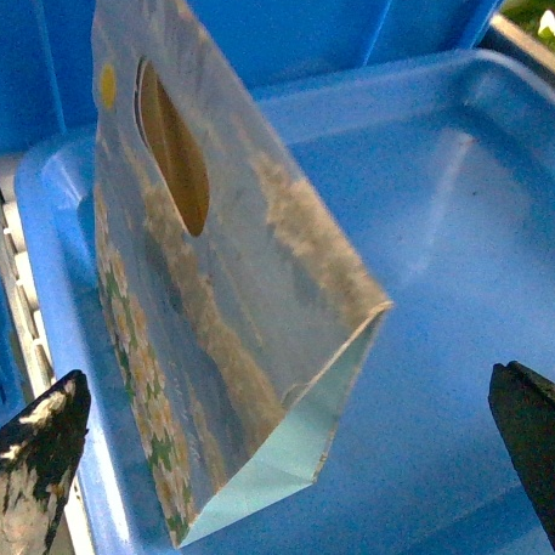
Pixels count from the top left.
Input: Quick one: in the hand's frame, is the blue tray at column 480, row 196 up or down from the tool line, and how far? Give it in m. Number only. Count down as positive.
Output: 0.045
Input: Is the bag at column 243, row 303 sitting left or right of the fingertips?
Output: left
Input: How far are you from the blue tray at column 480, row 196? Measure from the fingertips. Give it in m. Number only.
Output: 0.261
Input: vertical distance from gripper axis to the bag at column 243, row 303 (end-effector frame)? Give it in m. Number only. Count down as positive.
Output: -0.019
